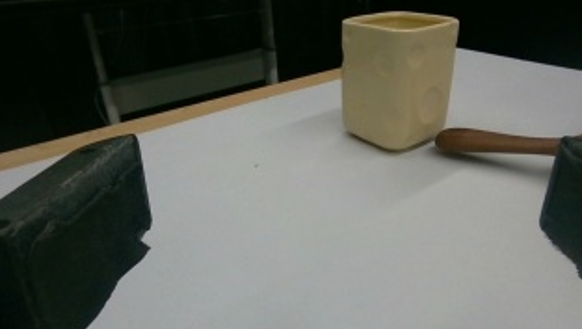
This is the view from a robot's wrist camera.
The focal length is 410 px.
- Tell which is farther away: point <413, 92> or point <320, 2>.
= point <320, 2>
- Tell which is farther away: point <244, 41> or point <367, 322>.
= point <244, 41>
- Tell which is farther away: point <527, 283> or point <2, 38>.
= point <2, 38>
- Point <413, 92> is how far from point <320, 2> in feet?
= 6.1
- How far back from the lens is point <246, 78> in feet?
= 6.3
